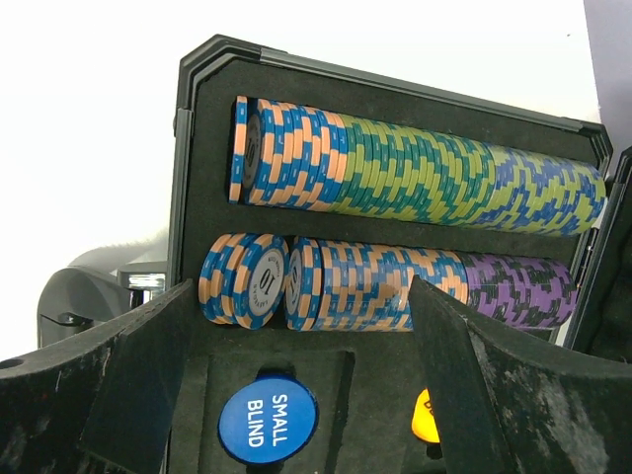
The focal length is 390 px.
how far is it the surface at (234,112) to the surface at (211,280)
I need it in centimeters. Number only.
6.2
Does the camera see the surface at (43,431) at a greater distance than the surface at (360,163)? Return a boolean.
false
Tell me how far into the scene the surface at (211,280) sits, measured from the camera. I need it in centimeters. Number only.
14.3
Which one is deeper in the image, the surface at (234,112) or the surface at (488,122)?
surface at (488,122)
